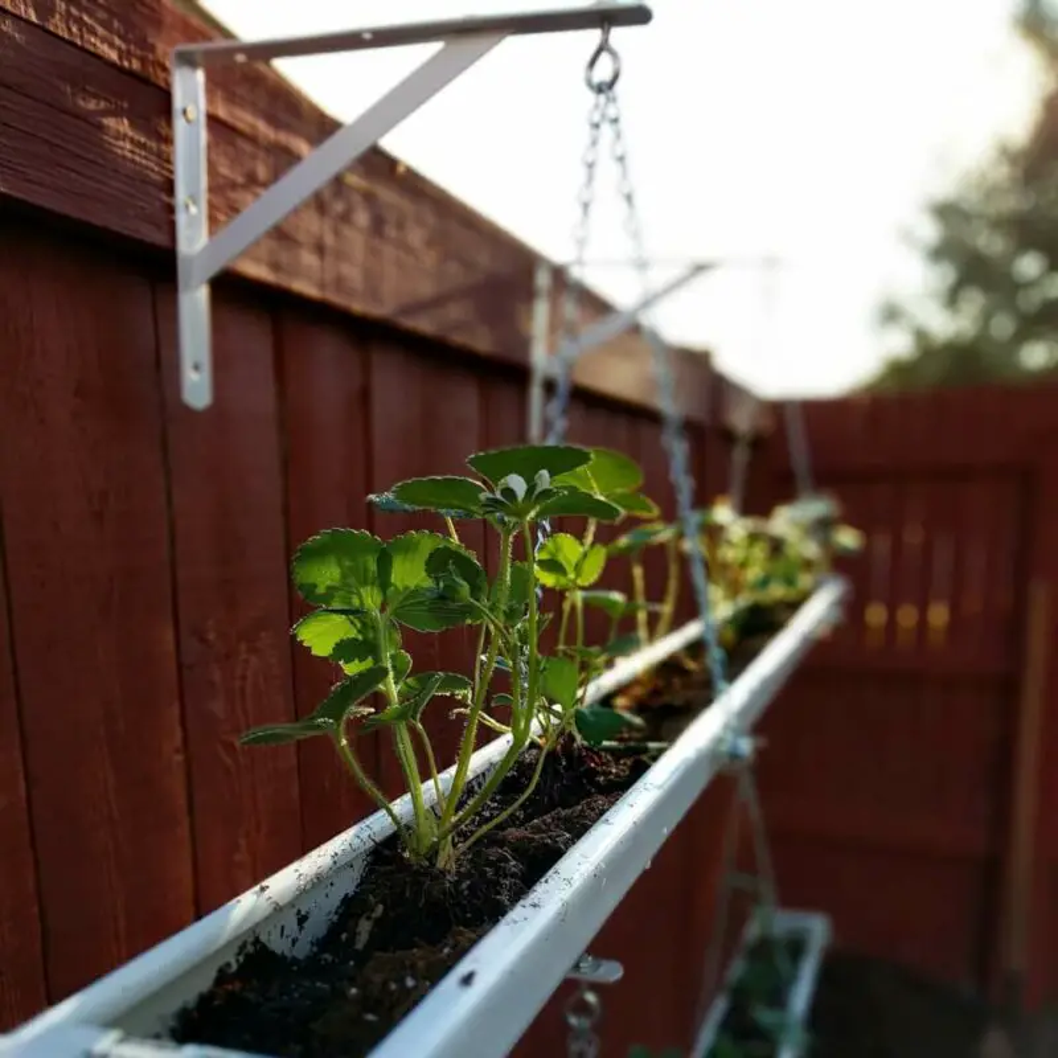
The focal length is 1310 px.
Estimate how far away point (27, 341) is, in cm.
61.7
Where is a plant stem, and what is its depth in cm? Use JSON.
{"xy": [516, 721], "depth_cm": 62.6}
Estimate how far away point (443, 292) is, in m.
0.93
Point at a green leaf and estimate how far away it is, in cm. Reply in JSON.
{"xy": [322, 713], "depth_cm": 54.5}
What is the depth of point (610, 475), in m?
0.68
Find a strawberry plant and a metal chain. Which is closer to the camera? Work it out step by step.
Strawberry plant: at (445, 601), depth ≈ 57.3 cm
Metal chain: at (668, 409), depth ≈ 80.3 cm
Compare the depths: 57.3 < 80.3
Answer: strawberry plant
